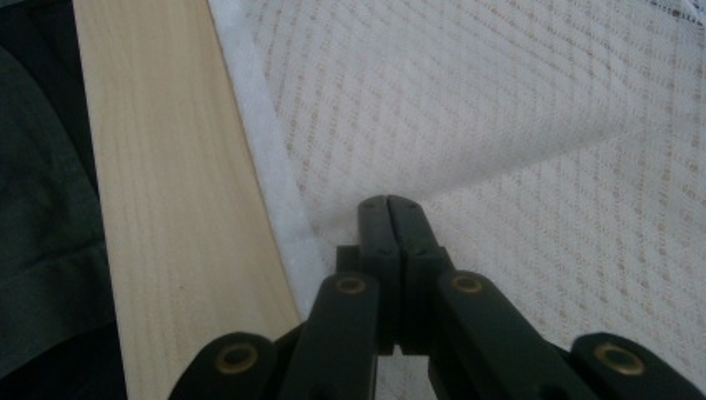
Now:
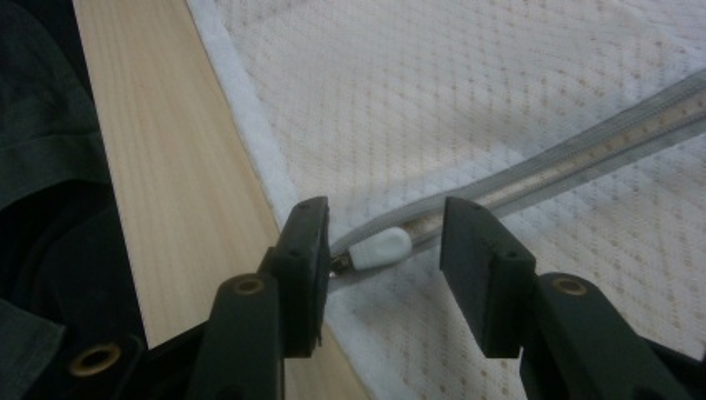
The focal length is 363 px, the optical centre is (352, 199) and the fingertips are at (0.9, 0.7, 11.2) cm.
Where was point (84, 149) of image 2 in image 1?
[84, 276]
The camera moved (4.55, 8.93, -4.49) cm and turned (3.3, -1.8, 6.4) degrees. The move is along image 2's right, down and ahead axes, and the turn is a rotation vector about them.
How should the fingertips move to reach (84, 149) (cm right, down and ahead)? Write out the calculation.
Same point in image 1: (84, 276)
Lens distortion: small
Without the rotation = (84, 276) rotated by (-3.3, 1.8, -6.4) degrees = (108, 325)
Parallax in y = 325 − 149 = 176 px
Pixels from centre = 325 − 199 = 126 px
Depth = (focal length × move down − pixels from centre × move ahead) / parallax = (363 × 8.93 − 126 × (-4.49)) / 176 = (3241.59 − (-565.74)) / 176 = 3807.33 / 176 = 21.6 cm
Right of the camera ≈ -16.1 cm
Down from the camera ≈ -3.0 cm
Offset = (right, down, depth) − fingertips = (-16.1, -3.0, 21.6) − (0.9, 0.7, 11.2) = (-17.0, -3.7, 10.4) cm
Between the fingers? no
